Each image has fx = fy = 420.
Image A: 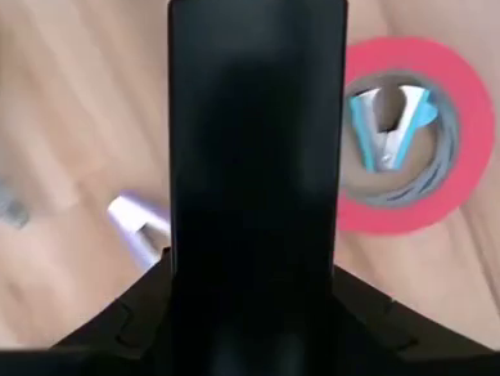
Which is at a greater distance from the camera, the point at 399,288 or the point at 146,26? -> The point at 399,288 sits farther back.
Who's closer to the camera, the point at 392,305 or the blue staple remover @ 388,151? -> The point at 392,305 is closer.
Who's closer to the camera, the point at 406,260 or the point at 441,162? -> It's the point at 441,162.
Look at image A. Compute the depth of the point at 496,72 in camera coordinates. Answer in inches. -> Estimated at 10.7 inches.
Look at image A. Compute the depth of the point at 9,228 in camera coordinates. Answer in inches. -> Approximately 11.6 inches.
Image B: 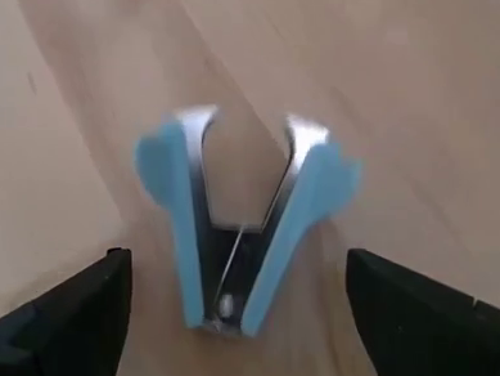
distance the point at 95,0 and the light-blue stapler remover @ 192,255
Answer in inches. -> Roughly 4.0 inches in a straight line.
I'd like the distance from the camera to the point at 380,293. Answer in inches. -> 3.6 inches.
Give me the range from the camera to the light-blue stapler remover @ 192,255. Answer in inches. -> I'd say 4.1 inches.
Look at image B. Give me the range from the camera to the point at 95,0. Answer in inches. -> Depth: 5.6 inches.
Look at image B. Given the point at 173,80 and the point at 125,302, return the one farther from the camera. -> The point at 173,80 is the more distant one.
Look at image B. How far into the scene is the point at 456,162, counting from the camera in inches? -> Roughly 5.3 inches.
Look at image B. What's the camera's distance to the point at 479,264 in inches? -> Depth: 4.9 inches.
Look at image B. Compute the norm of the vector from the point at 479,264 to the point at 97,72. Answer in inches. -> About 5.1 inches.
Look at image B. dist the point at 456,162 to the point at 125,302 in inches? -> The distance is about 4.2 inches.
